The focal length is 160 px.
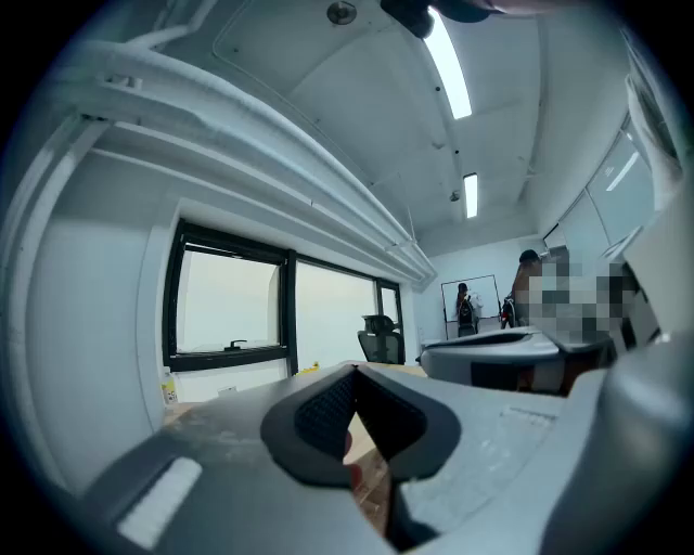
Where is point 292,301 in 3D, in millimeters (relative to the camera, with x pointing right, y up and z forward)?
(-509, -187, 1376)

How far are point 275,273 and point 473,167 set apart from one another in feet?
10.923

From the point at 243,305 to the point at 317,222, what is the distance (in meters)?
0.940

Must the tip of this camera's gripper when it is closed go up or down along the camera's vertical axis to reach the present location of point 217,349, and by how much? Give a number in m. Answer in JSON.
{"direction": "down", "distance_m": 0.429}

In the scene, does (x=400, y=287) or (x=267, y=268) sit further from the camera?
(x=400, y=287)

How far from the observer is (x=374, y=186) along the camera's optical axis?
7.684 ft

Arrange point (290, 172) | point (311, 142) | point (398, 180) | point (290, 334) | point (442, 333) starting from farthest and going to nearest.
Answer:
point (442, 333)
point (398, 180)
point (290, 334)
point (290, 172)
point (311, 142)

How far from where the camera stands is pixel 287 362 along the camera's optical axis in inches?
49.27

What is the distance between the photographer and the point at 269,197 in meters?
1.065

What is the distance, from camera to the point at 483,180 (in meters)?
2.240

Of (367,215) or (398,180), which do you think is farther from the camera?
(398,180)

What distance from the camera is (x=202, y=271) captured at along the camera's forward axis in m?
0.912

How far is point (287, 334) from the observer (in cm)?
128.3

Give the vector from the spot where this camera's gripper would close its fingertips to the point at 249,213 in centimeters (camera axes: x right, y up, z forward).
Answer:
(-67.2, 50.1, 82.6)

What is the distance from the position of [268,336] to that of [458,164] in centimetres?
328.6

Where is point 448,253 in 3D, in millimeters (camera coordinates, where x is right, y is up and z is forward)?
(2326, 656, 3525)

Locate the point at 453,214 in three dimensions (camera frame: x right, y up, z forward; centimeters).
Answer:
(230.8, 149.2, 315.6)

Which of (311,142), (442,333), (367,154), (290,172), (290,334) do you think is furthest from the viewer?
(442,333)

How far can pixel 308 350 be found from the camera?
4.874 ft

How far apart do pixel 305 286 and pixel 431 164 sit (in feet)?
8.013

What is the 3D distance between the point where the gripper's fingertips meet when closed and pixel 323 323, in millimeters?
1686

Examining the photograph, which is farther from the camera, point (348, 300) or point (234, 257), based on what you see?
point (348, 300)

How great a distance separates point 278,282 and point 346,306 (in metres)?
0.967

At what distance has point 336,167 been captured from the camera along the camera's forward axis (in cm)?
86.6

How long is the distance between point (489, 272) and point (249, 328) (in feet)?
13.865

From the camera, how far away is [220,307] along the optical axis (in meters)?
0.987

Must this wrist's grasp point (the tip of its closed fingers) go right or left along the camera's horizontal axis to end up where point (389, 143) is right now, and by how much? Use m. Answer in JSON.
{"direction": "right", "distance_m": 0.487}
